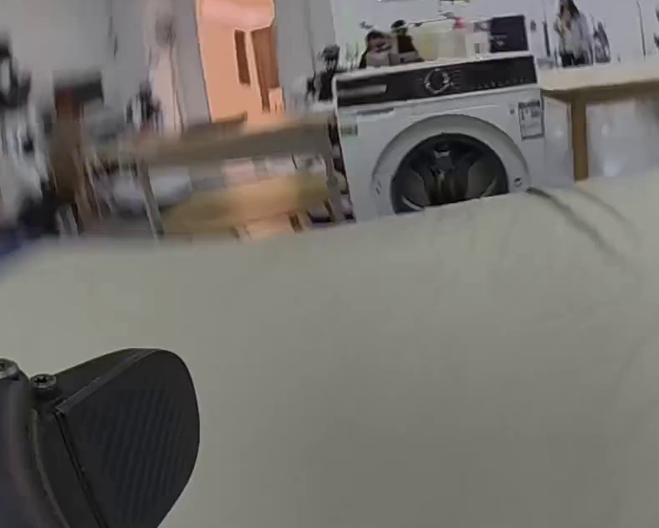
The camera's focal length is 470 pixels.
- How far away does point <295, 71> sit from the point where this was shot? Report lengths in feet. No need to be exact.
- about 19 feet
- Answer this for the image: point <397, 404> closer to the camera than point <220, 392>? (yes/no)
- yes
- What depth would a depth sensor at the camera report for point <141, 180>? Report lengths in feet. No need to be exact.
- about 6 feet
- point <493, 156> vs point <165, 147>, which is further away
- point <165, 147>
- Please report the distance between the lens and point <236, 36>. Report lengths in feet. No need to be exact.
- about 21 feet
